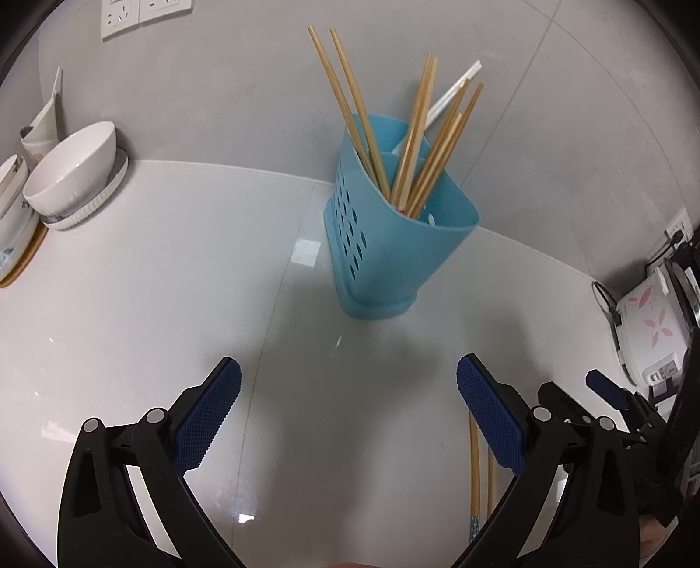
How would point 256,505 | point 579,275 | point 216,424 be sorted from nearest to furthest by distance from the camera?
point 216,424, point 256,505, point 579,275

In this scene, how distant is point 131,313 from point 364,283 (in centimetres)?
23.0

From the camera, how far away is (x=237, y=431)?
180 millimetres

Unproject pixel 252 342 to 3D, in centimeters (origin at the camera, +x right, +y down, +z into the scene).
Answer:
(-8.3, 4.8, 22.2)

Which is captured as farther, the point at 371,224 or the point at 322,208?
the point at 322,208

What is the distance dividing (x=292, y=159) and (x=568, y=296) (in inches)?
20.34

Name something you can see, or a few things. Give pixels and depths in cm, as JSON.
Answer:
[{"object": "blue perforated utensil holder", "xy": [393, 244], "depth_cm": 17.1}]

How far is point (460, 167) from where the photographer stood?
0.305 metres

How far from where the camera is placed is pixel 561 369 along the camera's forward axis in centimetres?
28.4

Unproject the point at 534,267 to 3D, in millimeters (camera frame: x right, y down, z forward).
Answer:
(318, -35, 378)

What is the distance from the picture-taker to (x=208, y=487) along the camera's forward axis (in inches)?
5.82

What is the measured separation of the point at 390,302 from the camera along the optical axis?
0.247 m

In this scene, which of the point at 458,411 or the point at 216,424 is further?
the point at 458,411

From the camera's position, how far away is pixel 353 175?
0.200 m

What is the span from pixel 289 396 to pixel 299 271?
12.4 cm

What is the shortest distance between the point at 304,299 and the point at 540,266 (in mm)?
405

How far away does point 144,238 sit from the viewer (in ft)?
0.806

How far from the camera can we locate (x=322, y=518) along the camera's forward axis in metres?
0.155
